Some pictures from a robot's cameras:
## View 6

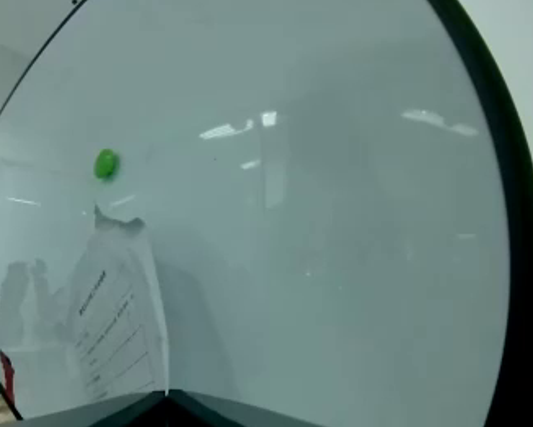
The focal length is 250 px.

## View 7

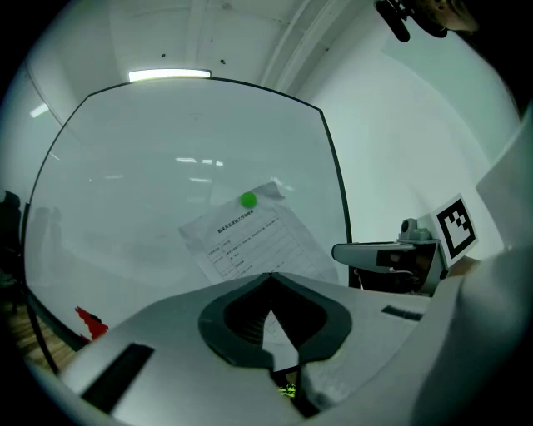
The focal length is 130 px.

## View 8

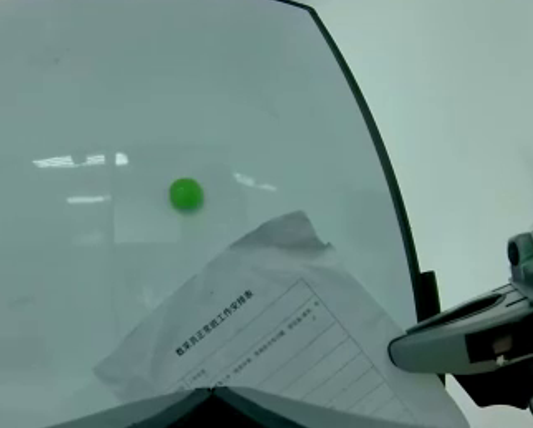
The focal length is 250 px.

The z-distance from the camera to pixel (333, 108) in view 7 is 949 millimeters.
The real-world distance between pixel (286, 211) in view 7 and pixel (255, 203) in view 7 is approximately 70 millimeters.
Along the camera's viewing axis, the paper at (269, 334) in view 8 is 197 millimeters out.
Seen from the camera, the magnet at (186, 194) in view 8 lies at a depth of 223 millimeters.
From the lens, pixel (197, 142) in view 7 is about 246 millimeters away.
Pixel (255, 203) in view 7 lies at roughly 252 millimeters from the camera.
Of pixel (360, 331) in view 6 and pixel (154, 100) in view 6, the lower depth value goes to pixel (360, 331) in view 6.
